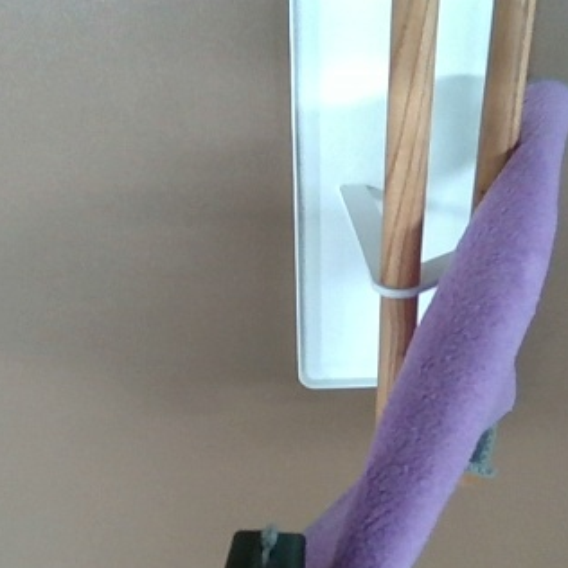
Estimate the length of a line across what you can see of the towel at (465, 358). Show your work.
True span ≈ 3.1 cm
Edge pixels: (415, 333), (515, 383)
Span in pixels = √((515 - 415)² + (383 - 333)²) = 112 px
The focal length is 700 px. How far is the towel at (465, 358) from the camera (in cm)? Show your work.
Depth = focal length · true span / span in pixels = 700 · 3.1 / 112 = 19.4 cm
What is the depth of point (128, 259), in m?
0.389
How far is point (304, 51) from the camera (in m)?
0.338
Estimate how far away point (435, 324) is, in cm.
19.6
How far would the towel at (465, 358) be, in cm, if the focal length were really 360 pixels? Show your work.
Depth = focal length · true span / span in pixels = 360 · 3.1 / 112 = 10.0 cm
